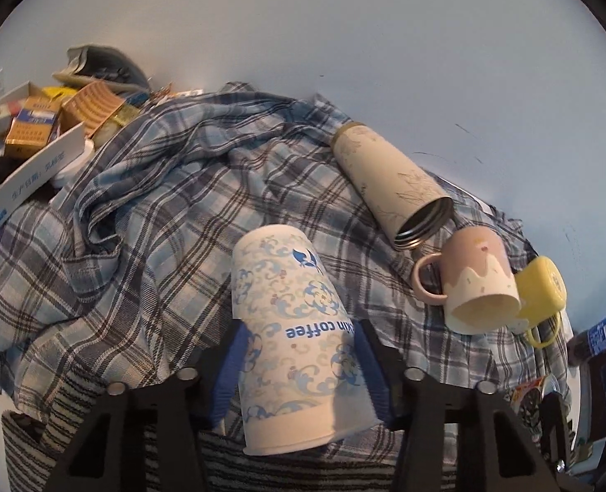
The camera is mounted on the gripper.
Q: Guess how far the white paper coffee cup at (297,332) is from the lens. Report lengths in cm. Leave out the unit.
A: 10.8
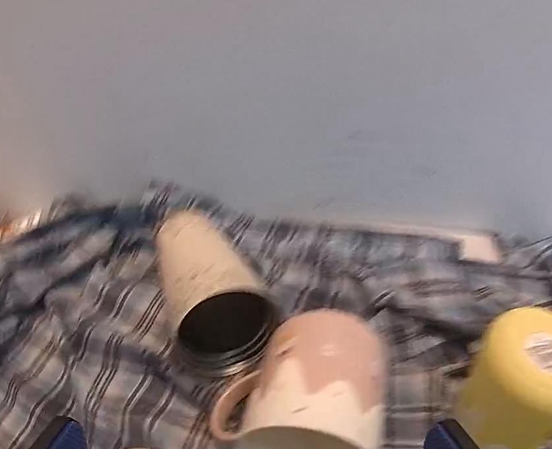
Q: Guess how far the pink mug at (313,396) is from the lens. Report lengths in cm. Leave out the unit.
A: 19.3
